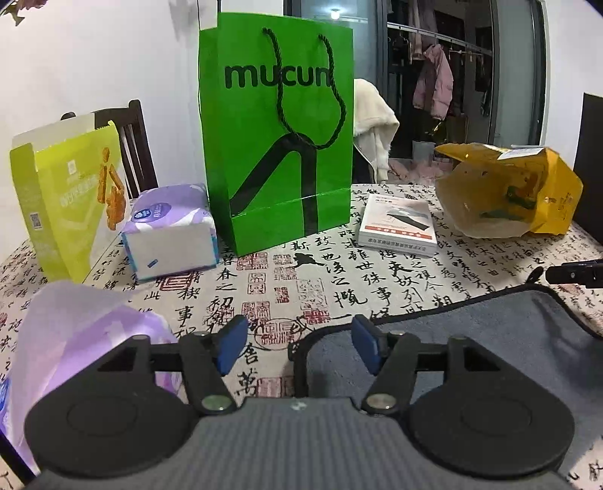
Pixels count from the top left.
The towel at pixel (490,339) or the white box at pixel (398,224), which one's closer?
The towel

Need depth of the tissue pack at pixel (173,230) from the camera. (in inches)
10.4in

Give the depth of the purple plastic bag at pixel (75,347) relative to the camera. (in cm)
10.9cm

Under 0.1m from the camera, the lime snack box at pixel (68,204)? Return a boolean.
False

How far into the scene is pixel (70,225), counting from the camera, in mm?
246mm

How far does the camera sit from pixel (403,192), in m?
0.500m

